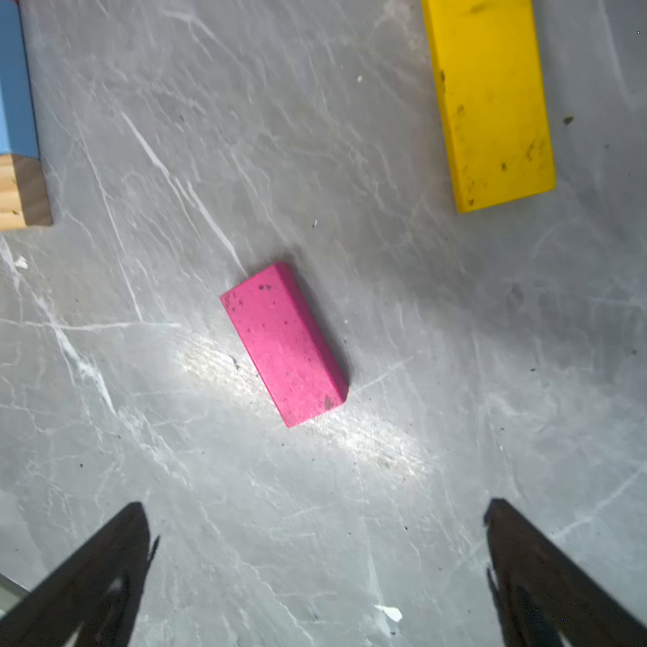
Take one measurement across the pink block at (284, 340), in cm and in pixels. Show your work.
Real span ≈ 6.0 cm
Endpoints: (251, 276), (323, 413)
Span in pixels = √((323 − 251)² + (413 − 276)²) = 155 px
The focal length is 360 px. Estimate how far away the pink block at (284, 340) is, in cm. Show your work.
Depth = focal length × real span / span in pixels = 360 × 6.0 / 155 = 13.9 cm
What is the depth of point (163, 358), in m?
0.178
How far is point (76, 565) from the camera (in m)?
0.072
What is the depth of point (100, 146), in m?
0.164
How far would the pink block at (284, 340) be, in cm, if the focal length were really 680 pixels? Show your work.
Depth = focal length × real span / span in pixels = 680 × 6.0 / 155 = 26.3 cm
